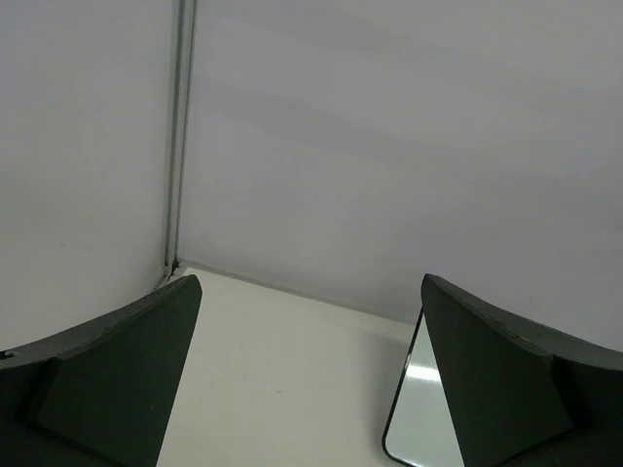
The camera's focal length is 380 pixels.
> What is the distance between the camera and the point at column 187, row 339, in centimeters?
roughly 14 cm
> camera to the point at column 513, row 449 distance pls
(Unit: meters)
roughly 0.08 m
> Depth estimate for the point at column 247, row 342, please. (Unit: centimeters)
roughly 72 cm
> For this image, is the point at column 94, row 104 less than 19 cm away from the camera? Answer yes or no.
no
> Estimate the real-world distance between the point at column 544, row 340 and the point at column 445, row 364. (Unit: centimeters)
roughly 4 cm
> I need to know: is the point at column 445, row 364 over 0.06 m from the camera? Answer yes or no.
yes
